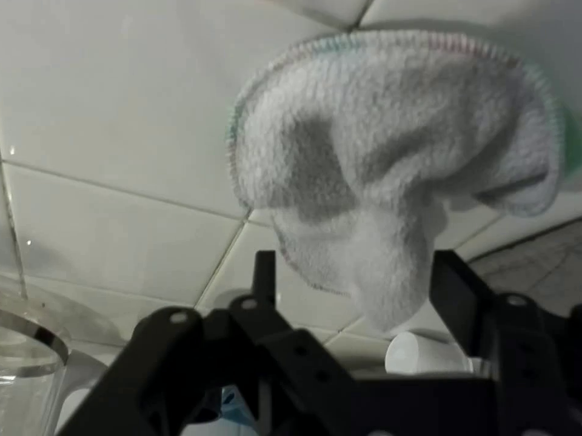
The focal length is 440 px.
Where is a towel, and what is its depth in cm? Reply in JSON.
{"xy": [394, 122], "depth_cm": 13.9}
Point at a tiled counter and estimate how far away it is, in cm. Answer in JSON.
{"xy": [116, 236], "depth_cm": 23.8}
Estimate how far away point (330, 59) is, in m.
0.137
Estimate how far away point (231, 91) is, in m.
0.158
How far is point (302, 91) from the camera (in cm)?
14.2
